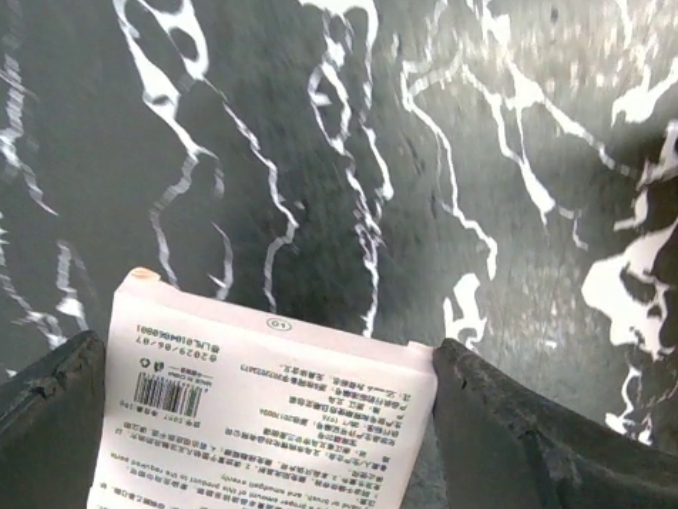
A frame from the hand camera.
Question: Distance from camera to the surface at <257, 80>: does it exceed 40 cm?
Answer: Nope

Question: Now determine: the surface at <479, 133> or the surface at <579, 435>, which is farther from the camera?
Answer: The surface at <479, 133>

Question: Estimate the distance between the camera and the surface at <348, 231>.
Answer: 20.9 cm

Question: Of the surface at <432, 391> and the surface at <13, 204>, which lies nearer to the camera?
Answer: The surface at <432, 391>

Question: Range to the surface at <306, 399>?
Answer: 13.8 cm

